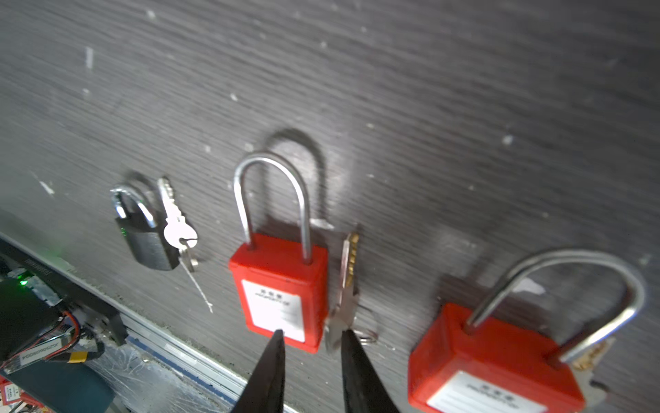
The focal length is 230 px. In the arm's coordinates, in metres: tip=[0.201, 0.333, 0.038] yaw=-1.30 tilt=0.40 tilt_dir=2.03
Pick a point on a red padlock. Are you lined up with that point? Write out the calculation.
Red padlock: at (279, 286)
Spot straight below the gripper: (319, 324)
Error right in the picture ~ -0.015 m
Error up in the picture ~ 0.020 m
Picture right, in the arm's axes = (cos(yaw), sin(yaw)) = (cos(-1.30), sin(-1.30)) = (0.267, -0.964)
Picture up, in the arm's axes = (-sin(yaw), cos(yaw)) = (0.964, 0.267)
Move = error right * picture right + error up * picture up = -0.015 * (0.267, -0.964) + 0.020 * (0.964, 0.267) = (0.015, 0.020) m
New position = tip + move = (0.201, 0.333) + (0.015, 0.020) = (0.216, 0.353) m
Length of the move = sqrt(0.015**2 + 0.020**2) = 0.025 m
Lined up (within 0.02 m)? 0.025 >= 0.02, so no
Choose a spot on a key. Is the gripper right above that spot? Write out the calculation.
Key: at (345, 286)
Spot straight below the gripper: (319, 324)
Error right in the picture ~ 0.008 m
Error up in the picture ~ 0.015 m
Picture right, in the arm's axes = (cos(yaw), sin(yaw)) = (cos(-1.30), sin(-1.30)) = (0.267, -0.964)
Picture up, in the arm's axes = (-sin(yaw), cos(yaw)) = (0.964, 0.267)
Move = error right * picture right + error up * picture up = 0.008 * (0.267, -0.964) + 0.015 * (0.964, 0.267) = (0.017, -0.004) m
New position = tip + move = (0.201, 0.333) + (0.017, -0.004) = (0.218, 0.329) m
Length of the move = sqrt(0.017**2 + (-0.004)**2) = 0.017 m
Lined up (within 0.02 m)? 0.017 < 0.02, so yes
